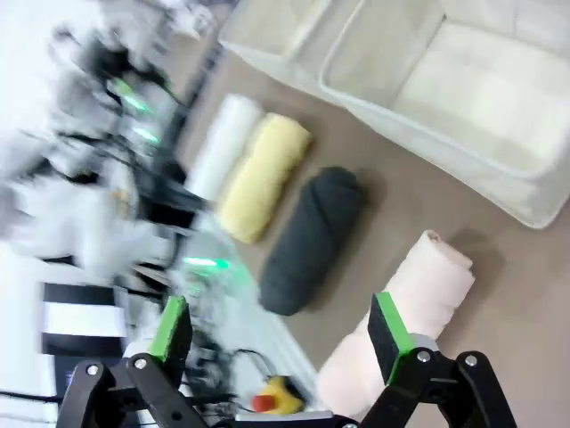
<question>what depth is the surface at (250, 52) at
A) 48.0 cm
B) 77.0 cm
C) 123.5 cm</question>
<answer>A</answer>
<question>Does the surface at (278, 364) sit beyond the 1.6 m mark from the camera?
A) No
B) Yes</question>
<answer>A</answer>
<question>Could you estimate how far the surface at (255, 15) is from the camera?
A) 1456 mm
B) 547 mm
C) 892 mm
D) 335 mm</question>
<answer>B</answer>
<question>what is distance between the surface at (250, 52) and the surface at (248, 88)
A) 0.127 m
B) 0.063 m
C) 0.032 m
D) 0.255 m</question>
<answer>D</answer>
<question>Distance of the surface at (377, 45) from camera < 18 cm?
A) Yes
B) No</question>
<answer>B</answer>
